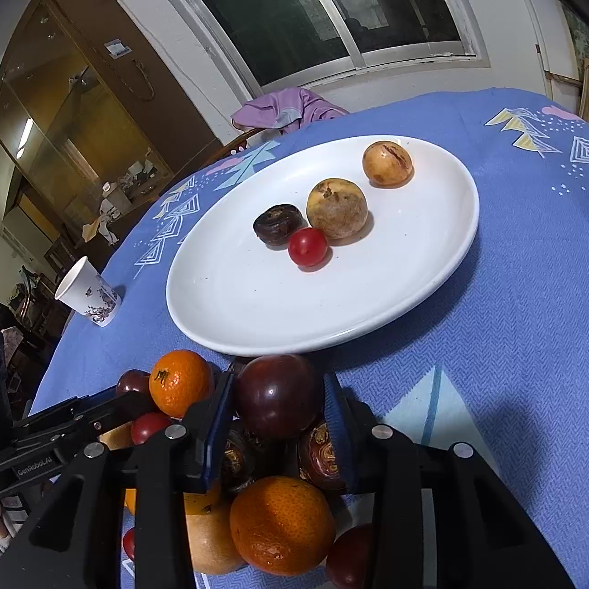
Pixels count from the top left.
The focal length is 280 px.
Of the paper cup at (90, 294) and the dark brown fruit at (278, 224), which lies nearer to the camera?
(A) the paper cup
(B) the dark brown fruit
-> (B)
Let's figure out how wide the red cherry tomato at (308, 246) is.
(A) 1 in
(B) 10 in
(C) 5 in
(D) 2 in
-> (A)
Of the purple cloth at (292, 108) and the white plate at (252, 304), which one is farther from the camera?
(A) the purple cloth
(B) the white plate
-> (A)
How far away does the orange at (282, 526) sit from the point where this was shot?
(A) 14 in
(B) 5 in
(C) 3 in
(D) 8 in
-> (C)
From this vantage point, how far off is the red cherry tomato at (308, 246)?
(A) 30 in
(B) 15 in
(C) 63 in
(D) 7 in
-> (D)
